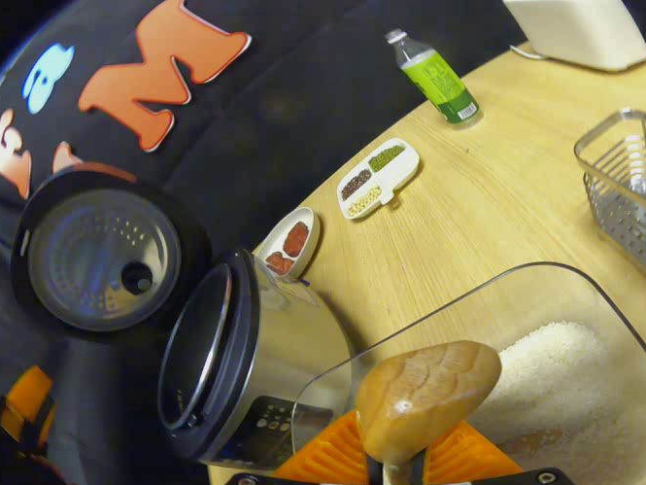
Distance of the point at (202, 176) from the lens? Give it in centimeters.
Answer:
70.8 centimeters.
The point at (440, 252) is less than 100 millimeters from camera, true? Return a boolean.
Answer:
False
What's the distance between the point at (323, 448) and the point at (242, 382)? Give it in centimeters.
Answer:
11.0 centimeters.
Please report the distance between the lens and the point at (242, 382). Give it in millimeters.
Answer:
184 millimeters.
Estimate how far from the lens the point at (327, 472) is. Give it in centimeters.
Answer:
7.4 centimeters.
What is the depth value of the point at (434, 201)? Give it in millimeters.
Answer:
373 millimeters.
